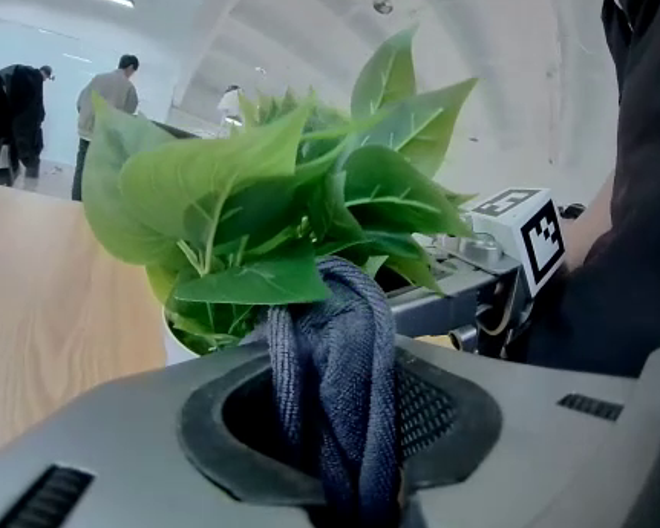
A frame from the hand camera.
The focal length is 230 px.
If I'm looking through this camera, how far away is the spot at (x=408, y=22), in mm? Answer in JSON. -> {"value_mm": 1941}
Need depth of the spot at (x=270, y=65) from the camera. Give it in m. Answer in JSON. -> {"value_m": 3.625}
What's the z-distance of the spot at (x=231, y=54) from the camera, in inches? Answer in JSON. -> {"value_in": 132.8}
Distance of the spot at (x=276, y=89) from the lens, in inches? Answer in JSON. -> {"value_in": 179.1}
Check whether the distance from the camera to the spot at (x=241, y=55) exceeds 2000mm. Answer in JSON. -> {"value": true}
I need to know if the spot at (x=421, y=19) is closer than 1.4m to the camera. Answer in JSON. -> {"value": false}
